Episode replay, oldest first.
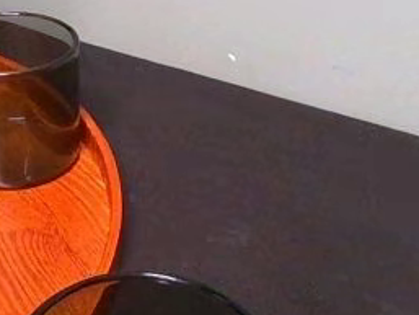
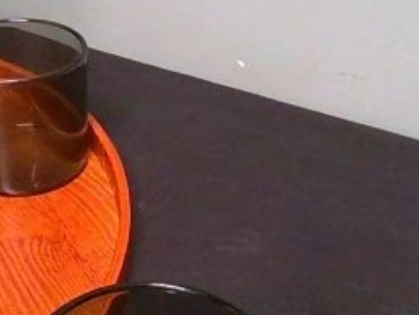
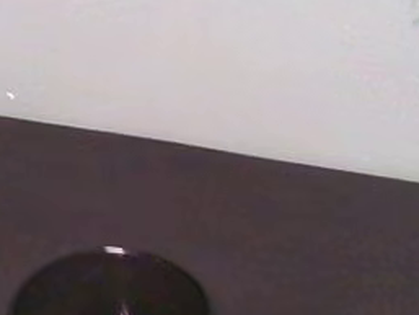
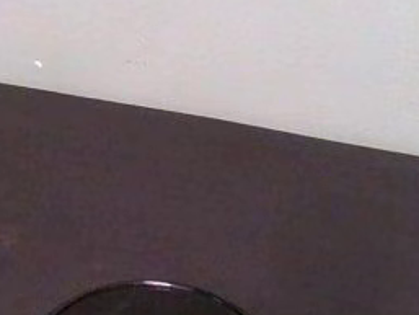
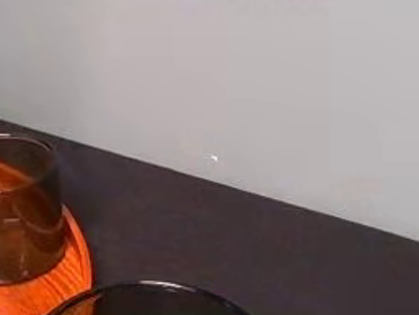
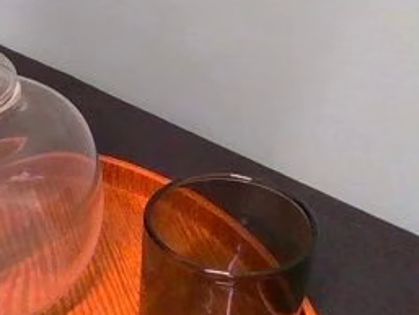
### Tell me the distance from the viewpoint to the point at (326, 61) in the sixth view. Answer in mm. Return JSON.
{"value_mm": 376}

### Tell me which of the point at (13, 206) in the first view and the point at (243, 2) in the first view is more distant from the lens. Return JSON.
{"value": "point at (243, 2) in the first view"}

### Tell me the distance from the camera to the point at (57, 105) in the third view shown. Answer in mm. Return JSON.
{"value_mm": 449}

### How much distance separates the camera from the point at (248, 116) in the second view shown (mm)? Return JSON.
{"value_mm": 373}

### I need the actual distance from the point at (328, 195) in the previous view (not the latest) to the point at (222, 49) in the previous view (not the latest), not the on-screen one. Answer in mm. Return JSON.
{"value_mm": 113}

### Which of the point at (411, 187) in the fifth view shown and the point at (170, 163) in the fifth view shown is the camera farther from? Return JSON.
{"value": "point at (170, 163) in the fifth view shown"}

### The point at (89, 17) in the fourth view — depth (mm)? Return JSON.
{"value_mm": 369}

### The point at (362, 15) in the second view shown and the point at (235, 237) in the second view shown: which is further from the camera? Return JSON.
{"value": "point at (362, 15) in the second view shown"}

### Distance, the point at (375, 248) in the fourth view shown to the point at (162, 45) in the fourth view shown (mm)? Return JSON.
{"value_mm": 164}

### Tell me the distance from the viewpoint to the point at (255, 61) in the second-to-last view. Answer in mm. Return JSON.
{"value_mm": 407}

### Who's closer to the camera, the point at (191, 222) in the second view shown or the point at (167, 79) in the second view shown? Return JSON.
{"value": "point at (191, 222) in the second view shown"}

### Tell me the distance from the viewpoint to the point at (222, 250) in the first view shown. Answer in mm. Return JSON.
{"value_mm": 271}

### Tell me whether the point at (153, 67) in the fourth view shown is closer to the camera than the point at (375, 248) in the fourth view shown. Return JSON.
{"value": false}

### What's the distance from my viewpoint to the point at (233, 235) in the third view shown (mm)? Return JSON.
{"value_mm": 335}

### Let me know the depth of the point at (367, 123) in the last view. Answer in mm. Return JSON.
{"value_mm": 371}

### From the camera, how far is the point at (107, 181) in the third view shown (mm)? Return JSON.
{"value_mm": 376}

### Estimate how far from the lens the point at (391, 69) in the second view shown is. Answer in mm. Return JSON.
{"value_mm": 369}

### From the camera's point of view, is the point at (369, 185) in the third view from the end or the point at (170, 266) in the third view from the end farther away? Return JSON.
{"value": "point at (369, 185) in the third view from the end"}

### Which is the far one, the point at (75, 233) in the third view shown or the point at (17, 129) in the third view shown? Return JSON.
{"value": "point at (17, 129) in the third view shown"}

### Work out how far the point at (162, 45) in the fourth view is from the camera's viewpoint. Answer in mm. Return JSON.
{"value_mm": 362}

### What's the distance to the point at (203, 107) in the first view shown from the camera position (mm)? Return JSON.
{"value_mm": 374}

